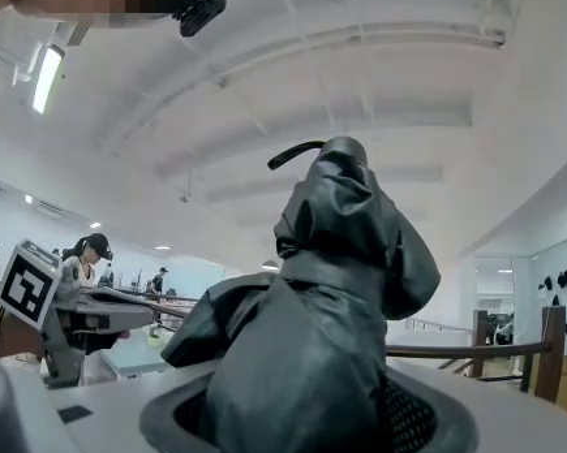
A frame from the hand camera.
the spot at pixel (171, 106) observed depth (feet) ... 6.9
Distance (the spot at pixel (252, 210), the spot at pixel (425, 111)) (feet) ... 14.1
3D distance between the spot at pixel (488, 233) and the spot at pixel (171, 106) (feet) ... 12.8
the spot at pixel (366, 112)–the spot at pixel (471, 159) distance (feet) ... 4.8
the spot at pixel (366, 112) camera range (feet) ... 7.2
camera range to the spot at pixel (471, 159) (feet) ... 5.9
the spot at pixel (207, 181) behind the spot at pixel (488, 233) (depth) (feet) ... 9.4
